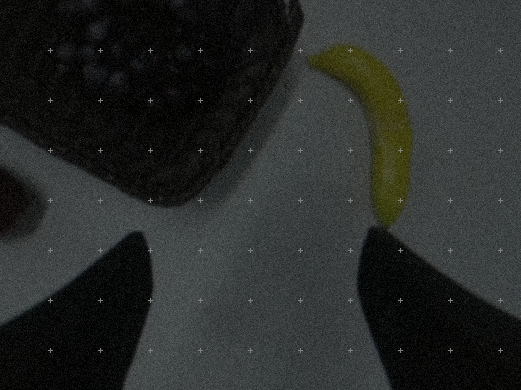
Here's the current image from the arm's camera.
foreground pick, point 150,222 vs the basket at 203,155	the basket at 203,155
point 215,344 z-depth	36.9 cm
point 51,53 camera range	33.2 cm
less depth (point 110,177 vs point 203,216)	point 110,177
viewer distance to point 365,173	37.6 cm
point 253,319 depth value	37.1 cm
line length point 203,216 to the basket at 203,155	9.6 cm
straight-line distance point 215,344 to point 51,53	29.0 cm
